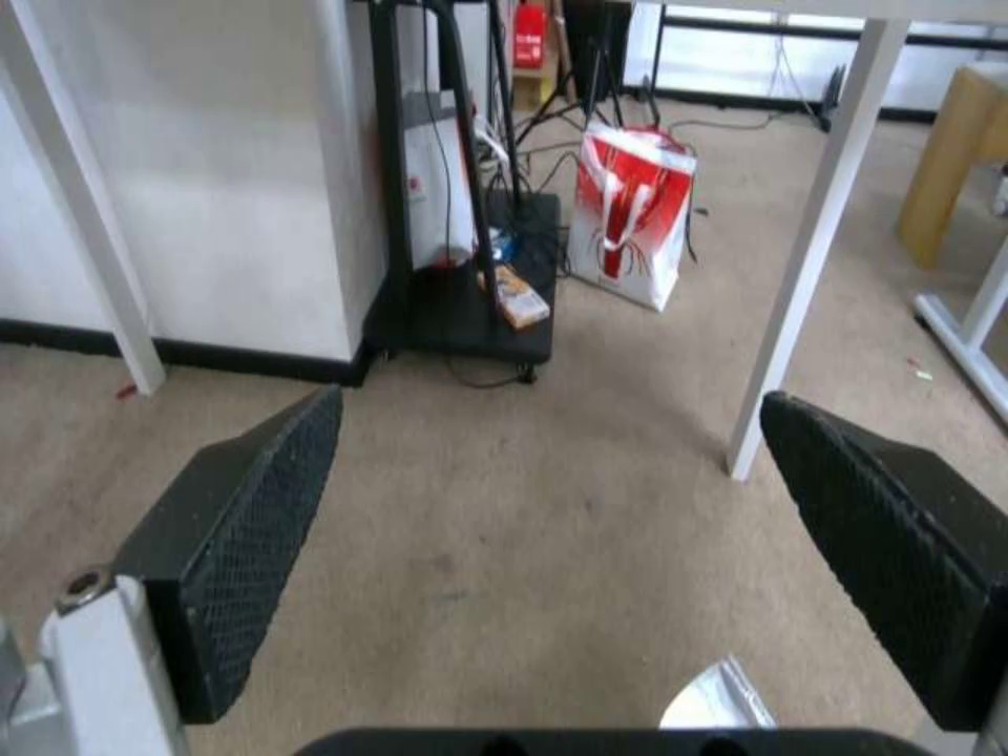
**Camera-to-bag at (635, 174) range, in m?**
1.23 m or so.

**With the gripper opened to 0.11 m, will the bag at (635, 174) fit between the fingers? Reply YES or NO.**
NO

